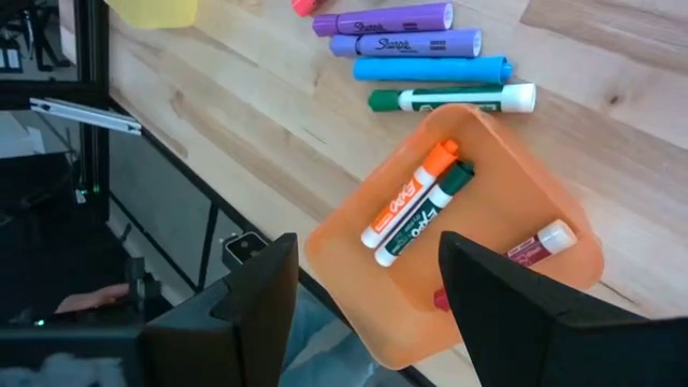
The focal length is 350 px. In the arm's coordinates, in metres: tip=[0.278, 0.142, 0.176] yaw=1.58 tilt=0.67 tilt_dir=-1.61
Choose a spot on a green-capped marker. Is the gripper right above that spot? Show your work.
Green-capped marker: pixel (424, 215)
Where the gripper would land: (517, 153)
Offset right in the image ~ -0.054 m
Offset up in the image ~ -0.054 m
Image right, in the arm's axes = (cos(yaw), sin(yaw)) = (cos(1.58), sin(1.58)) = (-0.009, 1.000)
Image up, in the arm's axes = (-sin(yaw), cos(yaw)) = (-1.000, -0.009)
Move = offset right * image right + offset up * image up = -0.054 * (-0.009, 1.000) + (-0.054) * (-1.000, -0.009) = (0.054, -0.054) m
New position = tip + move = (0.278, 0.142) + (0.054, -0.054) = (0.332, 0.088) m
Length of the move = sqrt(0.054**2 + (-0.054)**2) = 0.076 m
Lined up (within 0.02 m)? 0.076 >= 0.02, so no
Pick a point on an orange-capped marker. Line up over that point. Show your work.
Orange-capped marker: pixel (410, 194)
Where the gripper would land: (517, 153)
Offset right in the image ~ -0.068 m
Offset up in the image ~ -0.039 m
Image right, in the arm's axes = (cos(yaw), sin(yaw)) = (cos(1.58), sin(1.58)) = (-0.009, 1.000)
Image up, in the arm's axes = (-sin(yaw), cos(yaw)) = (-1.000, -0.009)
Move = offset right * image right + offset up * image up = -0.068 * (-0.009, 1.000) + (-0.039) * (-1.000, -0.009) = (0.040, -0.068) m
New position = tip + move = (0.278, 0.142) + (0.040, -0.068) = (0.318, 0.074) m
Length of the move = sqrt(0.040**2 + (-0.068)**2) = 0.079 m
Lined up before the move (within 0.02 m)? 0.079 >= 0.02, so no
